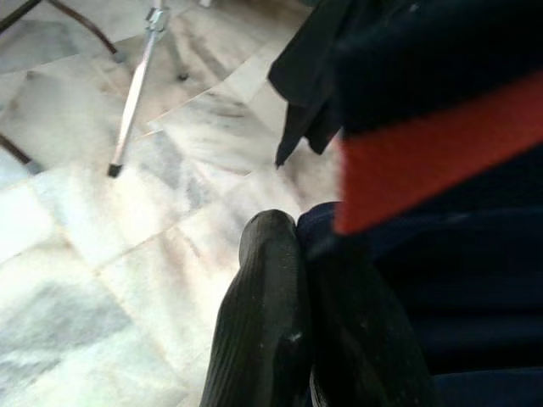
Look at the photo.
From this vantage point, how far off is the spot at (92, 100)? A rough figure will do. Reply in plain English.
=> It's roughly 89 centimeters from the lens.
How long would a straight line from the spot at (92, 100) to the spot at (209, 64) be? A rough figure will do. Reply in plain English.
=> 43 centimeters or so.
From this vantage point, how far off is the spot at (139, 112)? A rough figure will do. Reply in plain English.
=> Roughly 94 centimeters.
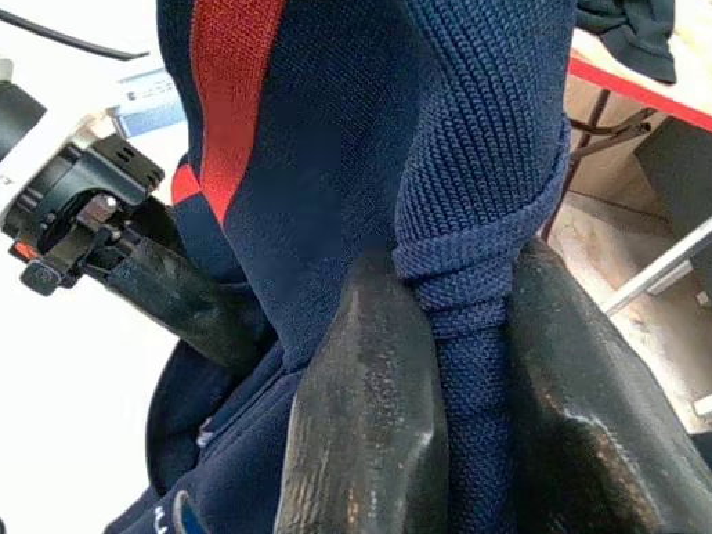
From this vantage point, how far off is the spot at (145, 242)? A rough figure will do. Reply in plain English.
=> It's roughly 23 centimeters from the lens.
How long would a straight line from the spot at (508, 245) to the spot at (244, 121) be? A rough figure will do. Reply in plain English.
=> 7 centimeters or so.
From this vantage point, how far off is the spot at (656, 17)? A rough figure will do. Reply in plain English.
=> Roughly 69 centimeters.
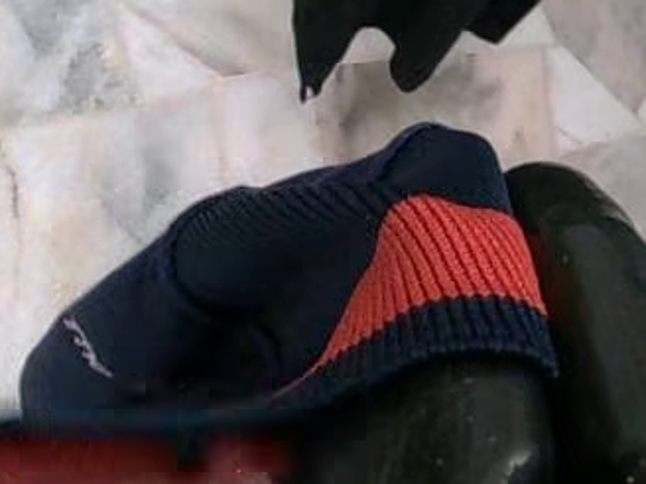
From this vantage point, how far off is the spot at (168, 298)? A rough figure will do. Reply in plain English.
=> It's roughly 12 centimeters from the lens.
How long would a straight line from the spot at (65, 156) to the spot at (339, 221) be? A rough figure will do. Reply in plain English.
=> 81 centimeters or so.
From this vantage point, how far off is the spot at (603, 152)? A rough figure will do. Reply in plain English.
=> Roughly 107 centimeters.
